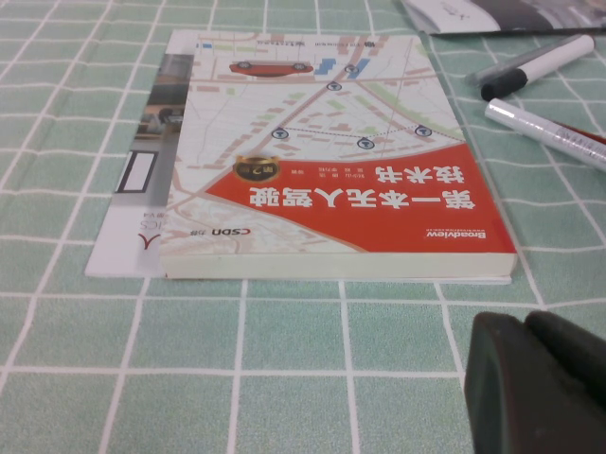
Question: Point 574,124 or point 414,173, farther from camera?
Answer: point 574,124

Question: Who's closer to the camera, point 228,200 or point 173,346?
Answer: point 173,346

Question: Between point 173,346 and point 414,173, how far is it? A rough figure will do. Don't use digits.
Answer: seventeen centimetres

Question: Report the depth value at point 81,340. A rough figure will do. Don't use digits.
Answer: twenty-eight centimetres

